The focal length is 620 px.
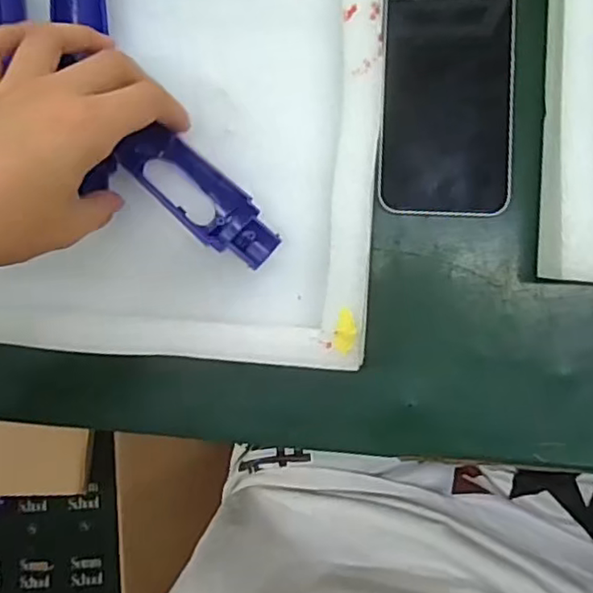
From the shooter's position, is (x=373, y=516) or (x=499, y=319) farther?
(x=373, y=516)

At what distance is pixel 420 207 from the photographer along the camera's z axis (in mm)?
368

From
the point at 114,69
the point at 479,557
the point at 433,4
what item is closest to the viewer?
the point at 114,69

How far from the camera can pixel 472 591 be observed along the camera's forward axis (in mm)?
474

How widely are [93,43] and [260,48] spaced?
0.101 m

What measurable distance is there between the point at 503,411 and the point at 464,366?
0.032 m

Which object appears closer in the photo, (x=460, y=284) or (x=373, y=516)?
(x=460, y=284)

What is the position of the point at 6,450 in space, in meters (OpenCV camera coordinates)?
(-0.296, 0.155, 0.651)

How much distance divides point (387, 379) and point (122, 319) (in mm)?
162

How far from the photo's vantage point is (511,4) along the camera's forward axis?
1.152 ft

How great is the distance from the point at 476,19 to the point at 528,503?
38.7 centimetres

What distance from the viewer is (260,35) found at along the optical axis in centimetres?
36.8

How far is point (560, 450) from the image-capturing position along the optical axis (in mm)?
365

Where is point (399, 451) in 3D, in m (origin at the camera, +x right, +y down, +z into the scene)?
(0.061, 0.090, 0.384)

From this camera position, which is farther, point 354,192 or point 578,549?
point 578,549

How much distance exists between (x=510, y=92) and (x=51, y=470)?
561 millimetres

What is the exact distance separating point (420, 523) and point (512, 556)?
0.069 metres

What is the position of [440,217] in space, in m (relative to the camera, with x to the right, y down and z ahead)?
(0.085, -0.048, 0.368)

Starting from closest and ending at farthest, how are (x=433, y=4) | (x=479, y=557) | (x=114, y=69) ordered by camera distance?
(x=114, y=69) < (x=433, y=4) < (x=479, y=557)

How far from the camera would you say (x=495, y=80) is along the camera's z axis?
353 millimetres

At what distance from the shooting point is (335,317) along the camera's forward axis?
1.111 feet

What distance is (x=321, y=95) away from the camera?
1.197 feet

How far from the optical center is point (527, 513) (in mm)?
529
